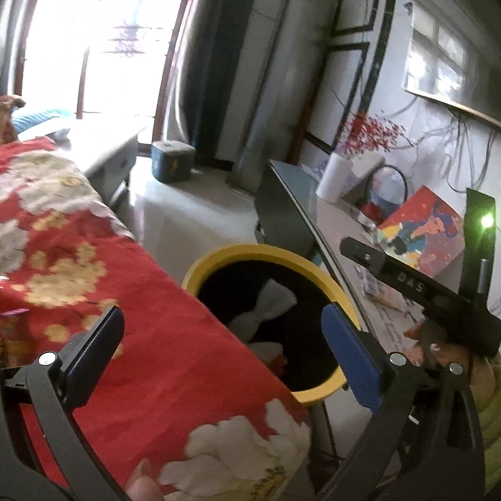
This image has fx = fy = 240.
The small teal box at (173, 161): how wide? From the image, the width of the small teal box at (173, 161) is estimated at 30.9 centimetres.
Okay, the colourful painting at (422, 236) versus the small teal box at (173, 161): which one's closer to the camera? Out of the colourful painting at (422, 236) and the small teal box at (173, 161), closest to the camera is the colourful painting.
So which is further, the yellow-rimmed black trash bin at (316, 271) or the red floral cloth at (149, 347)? From the camera's viewpoint, the farther of the yellow-rimmed black trash bin at (316, 271) and the red floral cloth at (149, 347) is the yellow-rimmed black trash bin.
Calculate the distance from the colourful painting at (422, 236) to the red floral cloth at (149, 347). The distance from the colourful painting at (422, 236) to the red floral cloth at (149, 347) is 83.8 centimetres.
